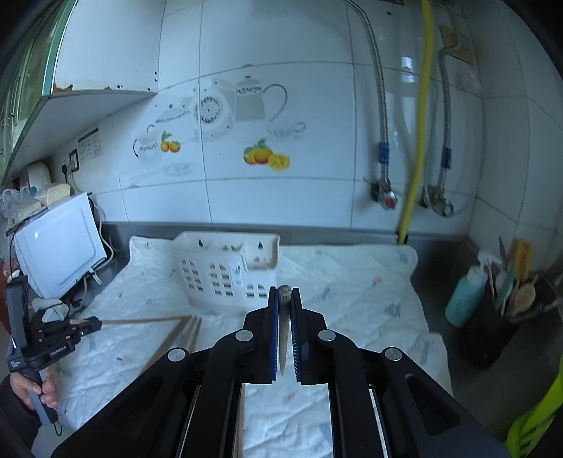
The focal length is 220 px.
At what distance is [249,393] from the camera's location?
0.820ft

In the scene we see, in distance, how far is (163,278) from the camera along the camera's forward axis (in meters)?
0.495

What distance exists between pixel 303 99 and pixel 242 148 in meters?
0.164

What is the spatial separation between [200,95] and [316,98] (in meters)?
0.254

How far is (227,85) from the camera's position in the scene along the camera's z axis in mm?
365

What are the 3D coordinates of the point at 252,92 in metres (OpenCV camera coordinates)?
(-0.057, -0.300, 0.367)

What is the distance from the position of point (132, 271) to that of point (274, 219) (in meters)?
0.439

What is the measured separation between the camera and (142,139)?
44.6cm

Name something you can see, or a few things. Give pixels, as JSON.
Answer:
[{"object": "dark utensil pot", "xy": [493, 328]}]

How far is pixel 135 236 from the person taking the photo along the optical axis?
547mm

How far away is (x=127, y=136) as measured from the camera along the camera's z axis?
0.445m

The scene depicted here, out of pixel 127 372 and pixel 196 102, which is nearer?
pixel 127 372

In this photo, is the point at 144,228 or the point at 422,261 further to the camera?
the point at 144,228

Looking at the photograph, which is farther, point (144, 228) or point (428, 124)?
point (144, 228)

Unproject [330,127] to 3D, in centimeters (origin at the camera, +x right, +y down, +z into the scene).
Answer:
(9.8, -21.9, 37.7)

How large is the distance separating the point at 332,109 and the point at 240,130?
0.637 ft

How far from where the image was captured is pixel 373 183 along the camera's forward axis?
1.339ft

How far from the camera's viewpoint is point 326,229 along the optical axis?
0.466 m
